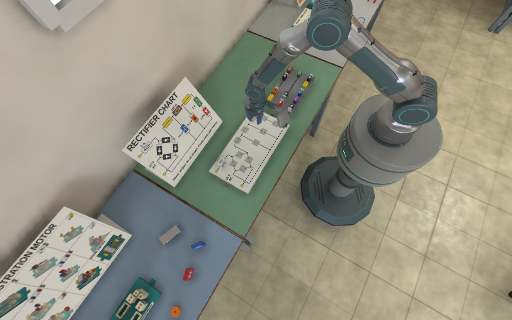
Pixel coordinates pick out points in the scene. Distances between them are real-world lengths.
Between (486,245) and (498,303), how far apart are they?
0.36 m

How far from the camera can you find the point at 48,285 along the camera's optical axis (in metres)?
0.88

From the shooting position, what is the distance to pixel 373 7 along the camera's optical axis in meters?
1.58

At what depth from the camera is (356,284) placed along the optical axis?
1655 mm

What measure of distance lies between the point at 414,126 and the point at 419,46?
223.2 centimetres

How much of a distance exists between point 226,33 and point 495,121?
239.8 centimetres

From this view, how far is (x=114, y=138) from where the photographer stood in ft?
3.41

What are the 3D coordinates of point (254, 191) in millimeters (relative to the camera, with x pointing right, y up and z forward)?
(-7, -149, 1134)

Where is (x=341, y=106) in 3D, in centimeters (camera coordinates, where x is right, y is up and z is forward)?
(78.9, 49.4, 221.5)

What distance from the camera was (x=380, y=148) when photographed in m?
0.92

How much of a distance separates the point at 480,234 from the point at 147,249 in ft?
7.30

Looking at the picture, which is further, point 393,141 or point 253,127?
point 253,127

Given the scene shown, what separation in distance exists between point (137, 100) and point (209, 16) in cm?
56.4

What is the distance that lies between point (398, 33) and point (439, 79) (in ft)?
2.19

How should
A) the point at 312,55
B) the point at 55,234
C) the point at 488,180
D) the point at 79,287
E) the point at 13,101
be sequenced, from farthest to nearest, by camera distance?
1. the point at 488,180
2. the point at 312,55
3. the point at 79,287
4. the point at 55,234
5. the point at 13,101

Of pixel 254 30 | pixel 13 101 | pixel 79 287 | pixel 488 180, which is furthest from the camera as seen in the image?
pixel 488 180

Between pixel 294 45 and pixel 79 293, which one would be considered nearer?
pixel 294 45

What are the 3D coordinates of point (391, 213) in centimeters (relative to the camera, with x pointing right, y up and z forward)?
(103.3, -40.8, 182.8)

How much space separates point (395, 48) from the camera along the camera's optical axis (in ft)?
8.06

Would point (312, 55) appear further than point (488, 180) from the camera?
No

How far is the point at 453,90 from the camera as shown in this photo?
87.93 inches

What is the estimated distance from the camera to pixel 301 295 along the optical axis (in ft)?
5.39

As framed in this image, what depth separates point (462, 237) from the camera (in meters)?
1.74
